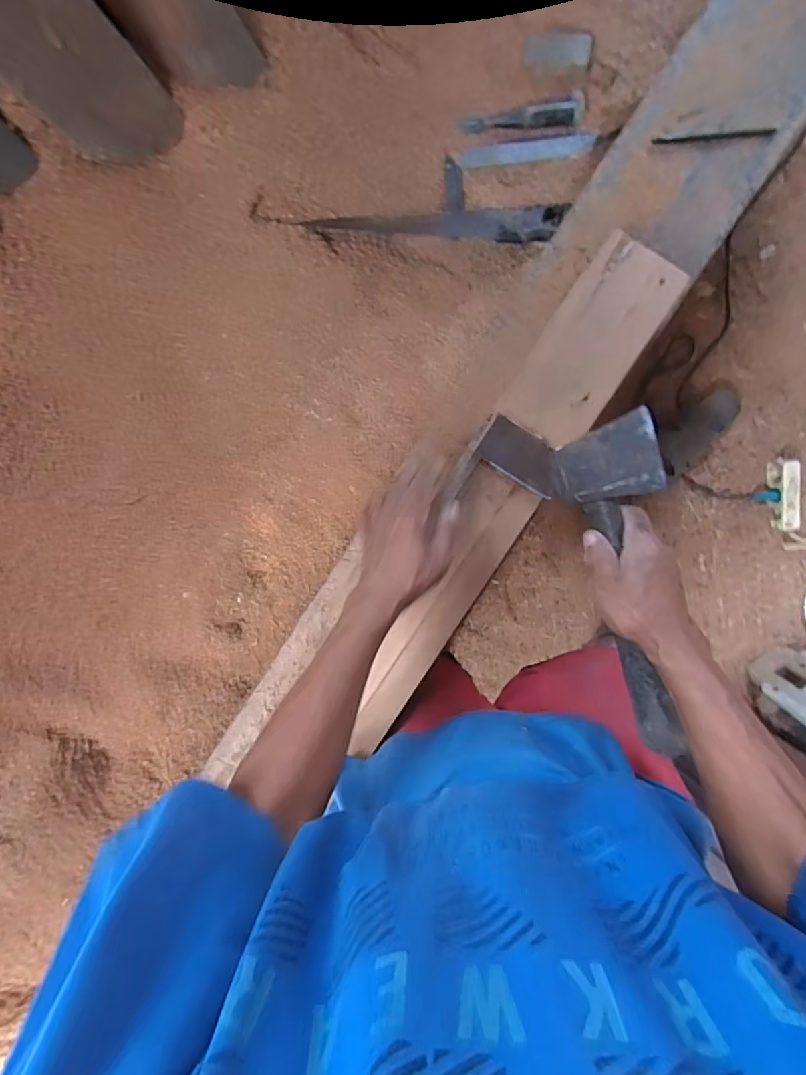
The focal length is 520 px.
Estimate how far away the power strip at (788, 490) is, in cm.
114.5
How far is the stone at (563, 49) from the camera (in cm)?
79.8
